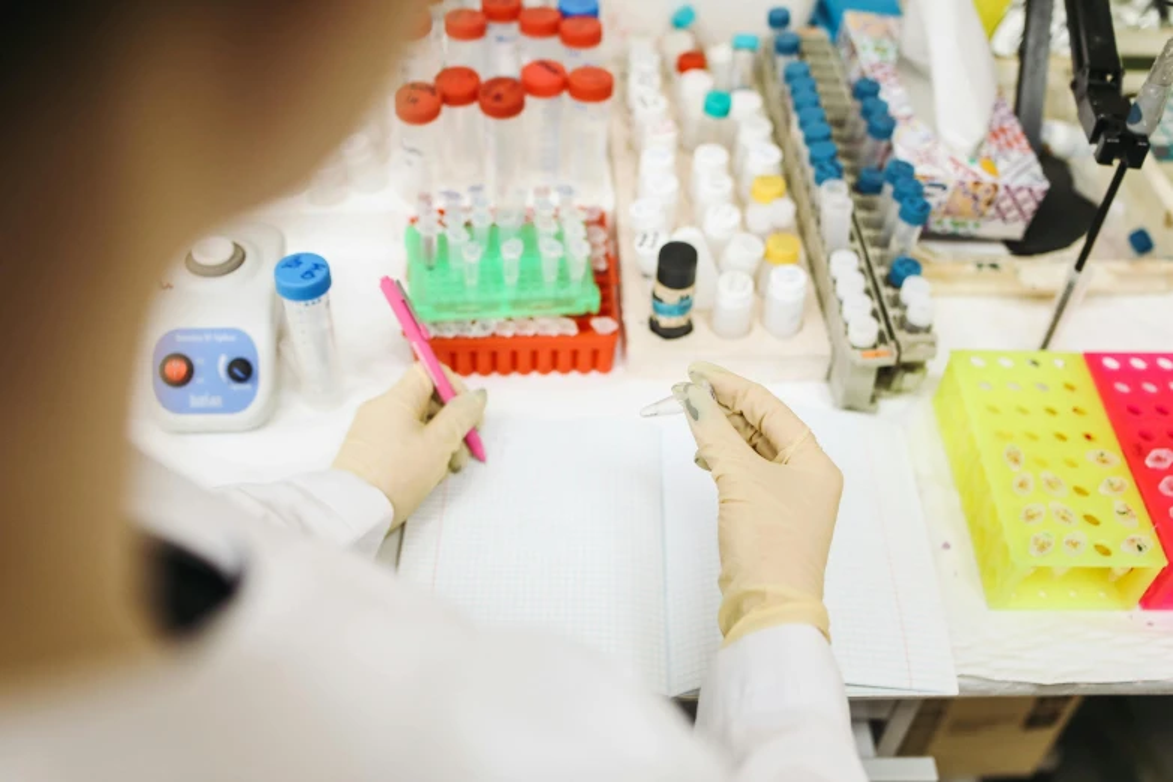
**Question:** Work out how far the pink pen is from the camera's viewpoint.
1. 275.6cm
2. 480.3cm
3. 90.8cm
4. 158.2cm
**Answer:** 3

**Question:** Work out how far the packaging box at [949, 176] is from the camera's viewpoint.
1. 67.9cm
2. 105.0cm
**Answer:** 2

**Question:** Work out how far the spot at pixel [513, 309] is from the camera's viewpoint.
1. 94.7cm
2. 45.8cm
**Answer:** 1

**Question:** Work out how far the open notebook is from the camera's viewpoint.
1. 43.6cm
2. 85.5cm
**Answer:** 2

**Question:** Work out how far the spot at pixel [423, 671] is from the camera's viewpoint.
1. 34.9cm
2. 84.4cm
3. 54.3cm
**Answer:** 3

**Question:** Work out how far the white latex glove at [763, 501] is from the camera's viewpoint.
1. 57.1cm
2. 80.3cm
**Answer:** 2

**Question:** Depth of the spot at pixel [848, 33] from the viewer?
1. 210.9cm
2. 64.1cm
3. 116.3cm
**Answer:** 3

